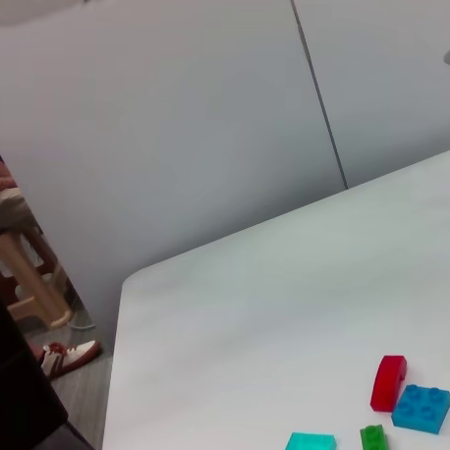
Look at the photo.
(1) Quick check: width of the blue block at pixel (x=421, y=409)?
a: 6 cm b: 3 cm c: 2 cm d: 11 cm
Solution: b
(2) What is the distance between the red block at pixel (x=393, y=367) and the blue block at pixel (x=421, y=409), measured point to point?
a: 2 cm b: 8 cm c: 4 cm
Solution: c
